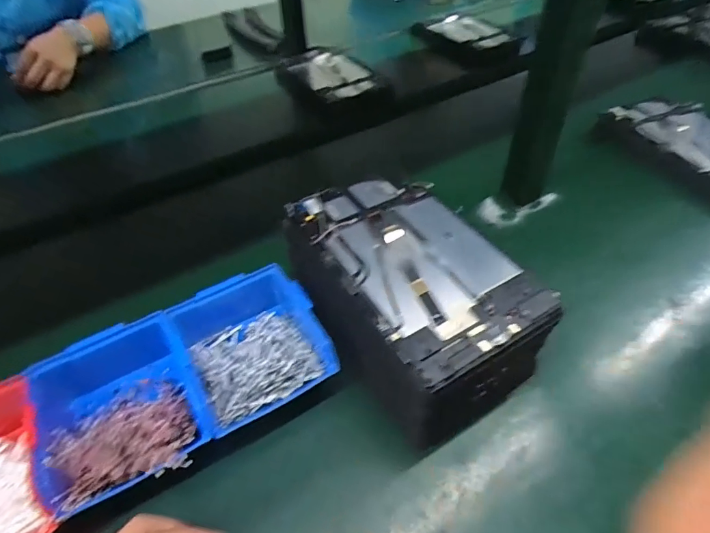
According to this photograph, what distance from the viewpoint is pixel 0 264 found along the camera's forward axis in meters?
0.83

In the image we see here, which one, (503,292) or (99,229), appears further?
(99,229)

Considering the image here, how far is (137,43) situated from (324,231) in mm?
942

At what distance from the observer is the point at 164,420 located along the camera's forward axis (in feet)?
1.25

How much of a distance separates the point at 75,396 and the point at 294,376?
207 millimetres

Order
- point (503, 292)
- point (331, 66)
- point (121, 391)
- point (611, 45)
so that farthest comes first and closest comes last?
point (611, 45) → point (331, 66) → point (121, 391) → point (503, 292)

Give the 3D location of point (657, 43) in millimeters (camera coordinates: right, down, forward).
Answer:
(688, -508, 992)

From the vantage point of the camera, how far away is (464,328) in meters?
0.35

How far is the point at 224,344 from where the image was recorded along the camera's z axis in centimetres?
46.5

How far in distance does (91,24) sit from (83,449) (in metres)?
0.99

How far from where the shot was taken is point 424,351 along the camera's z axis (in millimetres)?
335

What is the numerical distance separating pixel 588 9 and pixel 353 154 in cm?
59.1

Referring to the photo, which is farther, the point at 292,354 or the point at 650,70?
the point at 650,70

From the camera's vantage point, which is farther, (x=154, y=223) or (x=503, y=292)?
(x=154, y=223)

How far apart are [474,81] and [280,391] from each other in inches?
36.84

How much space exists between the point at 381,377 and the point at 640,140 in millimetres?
574

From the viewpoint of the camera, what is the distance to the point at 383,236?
41.3 cm

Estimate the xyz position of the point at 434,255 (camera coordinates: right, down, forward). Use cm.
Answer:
(7.4, -1.0, 40.5)

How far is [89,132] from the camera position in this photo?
0.98 metres

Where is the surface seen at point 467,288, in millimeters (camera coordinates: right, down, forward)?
(98, 20, 381)

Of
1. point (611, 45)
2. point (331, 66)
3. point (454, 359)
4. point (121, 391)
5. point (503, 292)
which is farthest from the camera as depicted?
point (611, 45)

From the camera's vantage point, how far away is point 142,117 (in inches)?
43.95

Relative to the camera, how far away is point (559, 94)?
501mm
